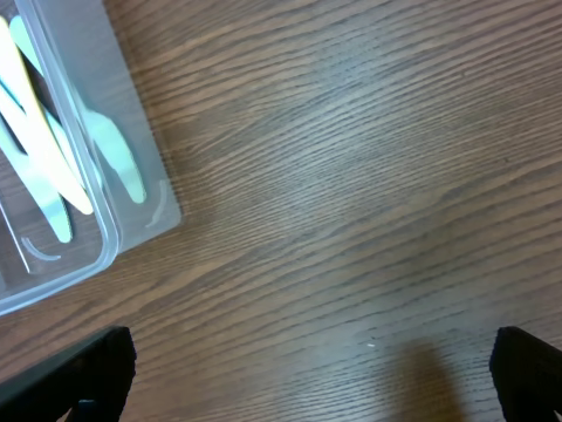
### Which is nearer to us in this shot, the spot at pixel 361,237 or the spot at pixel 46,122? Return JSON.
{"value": "spot at pixel 361,237"}

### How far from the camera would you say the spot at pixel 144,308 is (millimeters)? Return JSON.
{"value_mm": 329}

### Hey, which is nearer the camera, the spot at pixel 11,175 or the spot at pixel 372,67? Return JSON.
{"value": "spot at pixel 372,67"}

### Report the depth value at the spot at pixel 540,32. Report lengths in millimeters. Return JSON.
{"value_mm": 228}

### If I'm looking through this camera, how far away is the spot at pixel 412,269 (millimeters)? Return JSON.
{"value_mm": 267}

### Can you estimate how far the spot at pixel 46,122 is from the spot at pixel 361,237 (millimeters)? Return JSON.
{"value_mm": 265}

